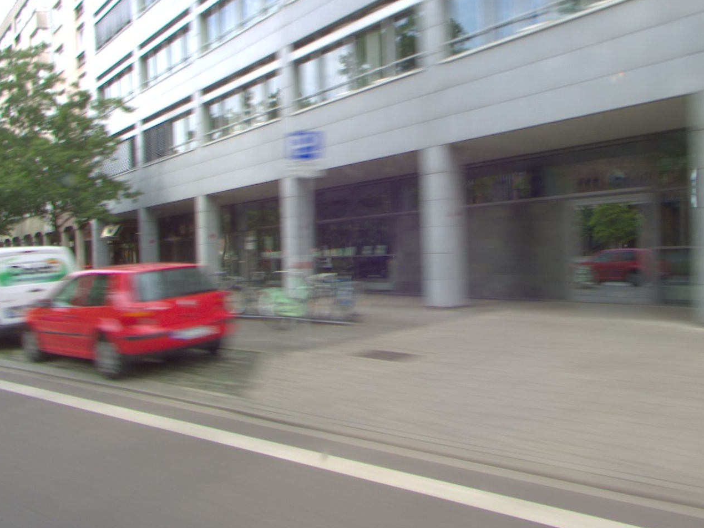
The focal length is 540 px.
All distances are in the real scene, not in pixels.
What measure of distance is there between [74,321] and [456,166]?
8.30 metres

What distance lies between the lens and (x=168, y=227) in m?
31.5

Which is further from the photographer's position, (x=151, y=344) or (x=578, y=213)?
(x=578, y=213)

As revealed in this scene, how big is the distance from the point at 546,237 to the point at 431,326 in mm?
4919

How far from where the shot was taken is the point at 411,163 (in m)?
14.8

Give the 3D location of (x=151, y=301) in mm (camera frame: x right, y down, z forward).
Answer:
(-2562, 467, 7341)

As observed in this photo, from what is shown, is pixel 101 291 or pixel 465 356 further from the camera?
pixel 101 291

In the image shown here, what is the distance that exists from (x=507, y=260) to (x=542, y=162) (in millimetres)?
3095

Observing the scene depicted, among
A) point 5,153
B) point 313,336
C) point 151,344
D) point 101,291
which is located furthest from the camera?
point 5,153

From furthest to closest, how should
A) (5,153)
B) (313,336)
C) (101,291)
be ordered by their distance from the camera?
(5,153) > (313,336) > (101,291)

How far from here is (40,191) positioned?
2037cm

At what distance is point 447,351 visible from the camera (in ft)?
25.4

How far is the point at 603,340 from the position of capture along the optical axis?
25.7ft

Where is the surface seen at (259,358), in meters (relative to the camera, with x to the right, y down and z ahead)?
(-1.32, 1.33, 8.14)

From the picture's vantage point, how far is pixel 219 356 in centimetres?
847

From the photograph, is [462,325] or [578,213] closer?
[462,325]

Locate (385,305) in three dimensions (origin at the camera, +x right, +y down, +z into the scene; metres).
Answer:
(0.89, 1.04, 14.01)

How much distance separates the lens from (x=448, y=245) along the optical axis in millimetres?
12407

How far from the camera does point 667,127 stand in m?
10.6

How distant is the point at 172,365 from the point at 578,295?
963 cm

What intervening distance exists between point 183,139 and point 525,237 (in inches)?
647

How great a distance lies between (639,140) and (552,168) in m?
4.40

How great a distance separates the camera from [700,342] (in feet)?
24.2
